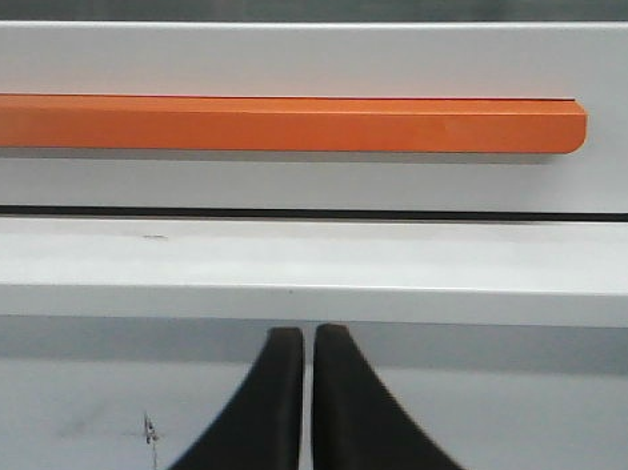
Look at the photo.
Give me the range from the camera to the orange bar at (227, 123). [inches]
around 13.4 in
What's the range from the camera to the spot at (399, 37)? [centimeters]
around 33.8 cm
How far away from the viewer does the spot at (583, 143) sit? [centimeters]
around 33.8 cm
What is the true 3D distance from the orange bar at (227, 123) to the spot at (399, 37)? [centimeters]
around 9.9 cm
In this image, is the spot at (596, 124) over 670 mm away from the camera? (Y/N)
N
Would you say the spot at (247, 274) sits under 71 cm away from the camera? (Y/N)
Y
